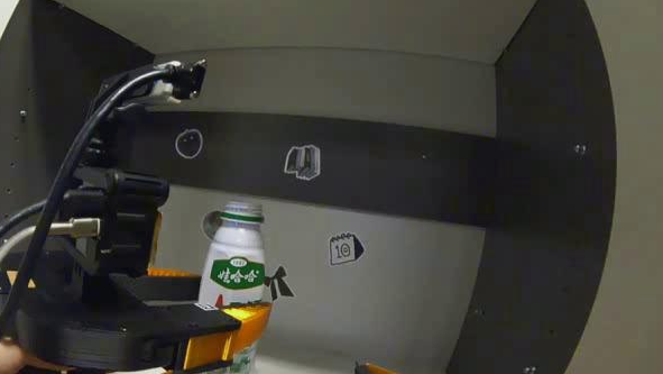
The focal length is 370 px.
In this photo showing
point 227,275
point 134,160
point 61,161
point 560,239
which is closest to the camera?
point 560,239

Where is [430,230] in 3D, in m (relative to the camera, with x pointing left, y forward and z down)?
(-0.114, 0.396, 0.054)

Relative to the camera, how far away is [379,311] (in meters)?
0.40

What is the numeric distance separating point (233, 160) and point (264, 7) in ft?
0.71

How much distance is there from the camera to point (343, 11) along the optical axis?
13.31 inches

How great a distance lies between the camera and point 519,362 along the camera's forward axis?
0.677 feet

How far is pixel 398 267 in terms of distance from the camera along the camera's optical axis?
0.40m

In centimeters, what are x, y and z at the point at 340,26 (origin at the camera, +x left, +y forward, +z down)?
(-1.8, 37.1, -20.7)

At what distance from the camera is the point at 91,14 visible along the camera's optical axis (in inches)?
12.54

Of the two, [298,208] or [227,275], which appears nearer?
[227,275]

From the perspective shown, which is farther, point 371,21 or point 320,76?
point 320,76

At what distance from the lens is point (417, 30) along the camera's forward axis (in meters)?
0.36

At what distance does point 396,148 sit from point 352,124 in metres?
0.06

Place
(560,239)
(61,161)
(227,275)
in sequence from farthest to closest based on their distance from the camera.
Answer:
1. (61,161)
2. (227,275)
3. (560,239)

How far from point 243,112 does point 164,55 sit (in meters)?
0.19

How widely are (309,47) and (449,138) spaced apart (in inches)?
8.55

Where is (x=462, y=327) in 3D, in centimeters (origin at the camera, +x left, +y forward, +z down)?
(-16.3, 37.4, 18.1)

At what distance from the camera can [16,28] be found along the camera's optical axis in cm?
22.4

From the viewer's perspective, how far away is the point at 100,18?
0.33 m

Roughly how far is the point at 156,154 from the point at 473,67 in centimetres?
44.2

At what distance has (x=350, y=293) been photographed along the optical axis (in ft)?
1.33

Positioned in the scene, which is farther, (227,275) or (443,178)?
(443,178)

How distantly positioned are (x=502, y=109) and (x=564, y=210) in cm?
20.4
